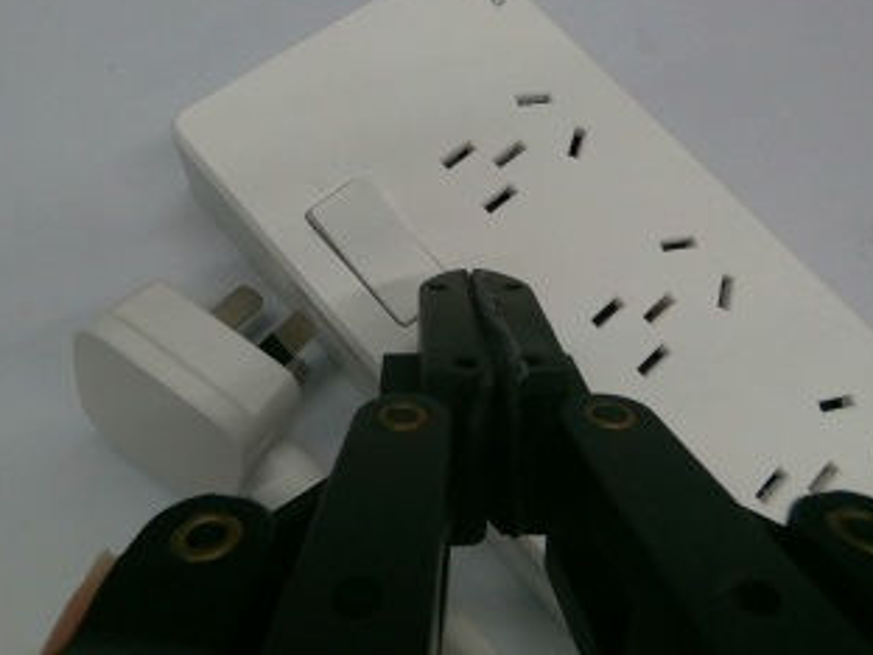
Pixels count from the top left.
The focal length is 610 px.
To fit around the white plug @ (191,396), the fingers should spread 3.3 centimeters.
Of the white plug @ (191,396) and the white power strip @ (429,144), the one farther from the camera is the white power strip.
